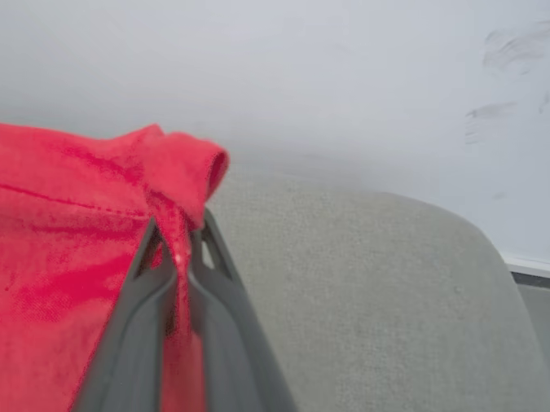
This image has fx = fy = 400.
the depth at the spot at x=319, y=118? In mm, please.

562 millimeters.

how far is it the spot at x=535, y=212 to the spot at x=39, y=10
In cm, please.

77.9 centimeters.

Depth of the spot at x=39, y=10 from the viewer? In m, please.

0.420 meters.

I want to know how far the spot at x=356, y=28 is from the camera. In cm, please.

46.5 centimeters.

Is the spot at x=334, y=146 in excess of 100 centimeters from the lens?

No.

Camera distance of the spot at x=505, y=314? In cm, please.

41.8 centimeters.

